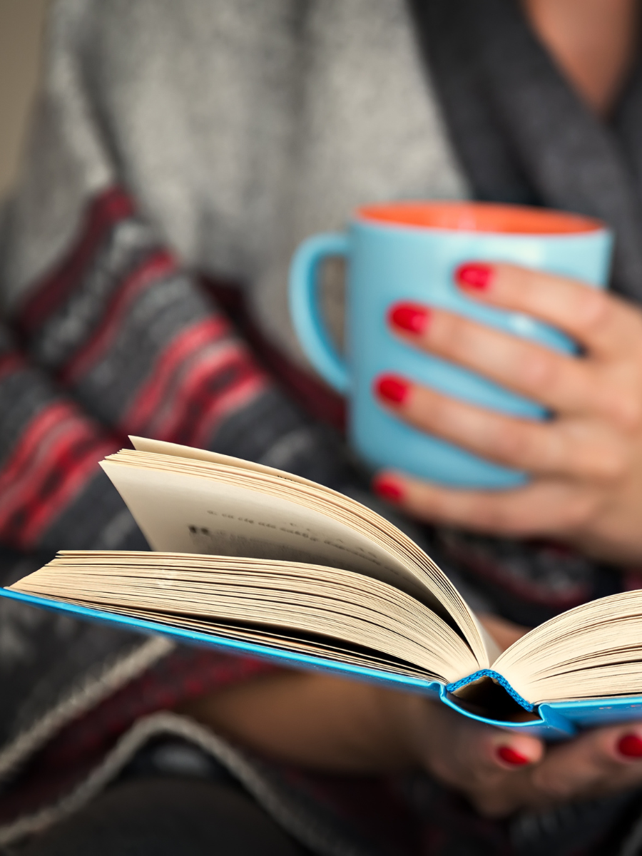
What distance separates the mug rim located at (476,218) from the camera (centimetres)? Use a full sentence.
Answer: From the viewpoint of this photo, the mug rim located at (476,218) is 44.6 cm away.
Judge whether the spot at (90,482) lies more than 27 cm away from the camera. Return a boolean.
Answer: True
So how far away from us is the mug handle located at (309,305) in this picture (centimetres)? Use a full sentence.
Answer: From where the picture was taken, the mug handle located at (309,305) is about 43.8 cm away.
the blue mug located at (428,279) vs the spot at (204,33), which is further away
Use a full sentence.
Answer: Comparing how far the blue mug located at (428,279) and the spot at (204,33) are from the camera, the farther is the spot at (204,33).
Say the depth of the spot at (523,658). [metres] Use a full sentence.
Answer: Along the camera's viewing axis, the spot at (523,658) is 0.276 m out.
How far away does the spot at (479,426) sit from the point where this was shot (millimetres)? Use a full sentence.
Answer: The spot at (479,426) sits 389 mm from the camera.
